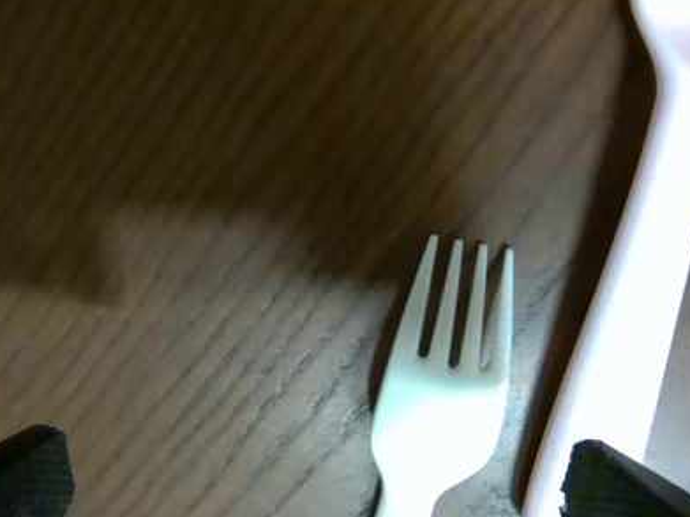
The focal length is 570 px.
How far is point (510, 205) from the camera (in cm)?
11.3
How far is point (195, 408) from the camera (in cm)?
13.1
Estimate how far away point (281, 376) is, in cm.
12.7
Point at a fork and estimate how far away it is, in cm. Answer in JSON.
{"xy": [442, 404], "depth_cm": 11.5}
